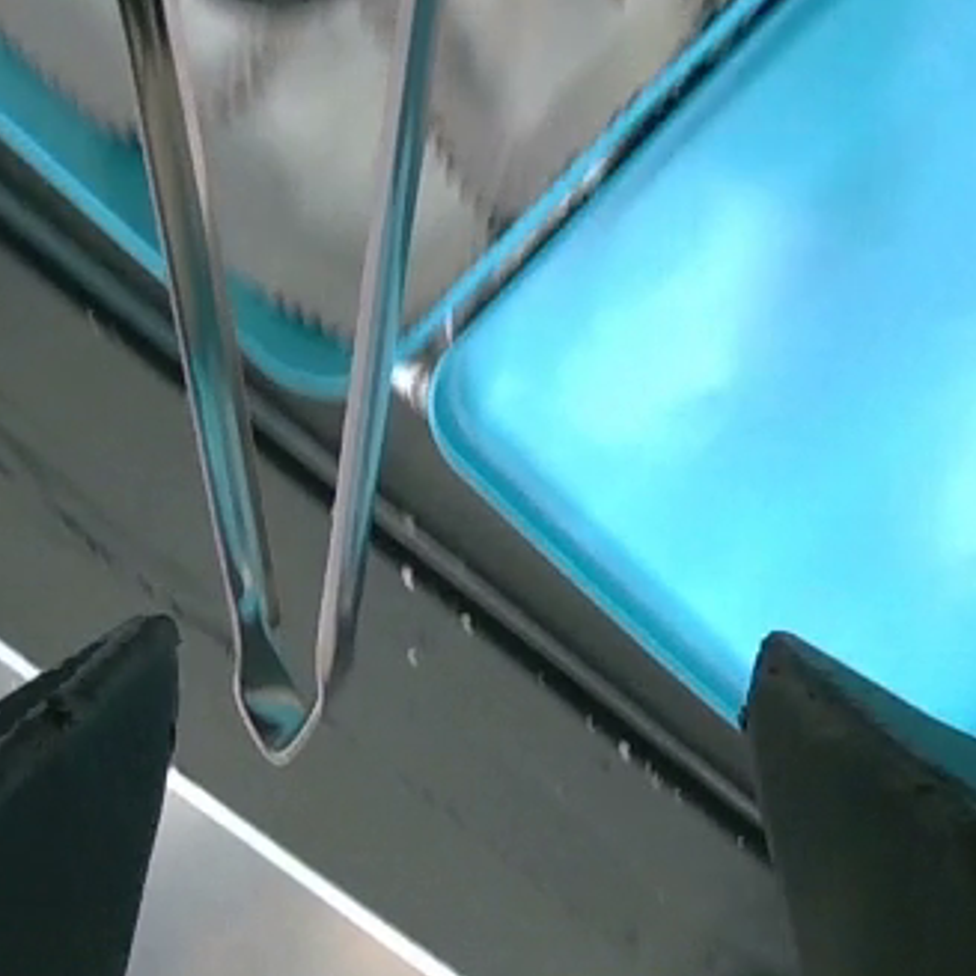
Operator: Would the hand remain short of the spot located at (929,313) following a 6.4 inches forward move along its axis? True or false?
Robot: False.
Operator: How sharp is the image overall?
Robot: Somewhat soft and grainy
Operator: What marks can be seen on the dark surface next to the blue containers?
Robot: It has small pale specks and some faint dark streaks on it.
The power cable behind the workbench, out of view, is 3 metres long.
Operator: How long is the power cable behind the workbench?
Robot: The power cable is 3 metres long.
Operator: Lateral offset, tool tip to the spot located at (929,313)?
Robot: Right 4.4 inches.
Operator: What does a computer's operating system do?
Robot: It manages the computer's hardware and lets other programs run on it.
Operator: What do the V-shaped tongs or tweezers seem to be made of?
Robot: Shiny metal
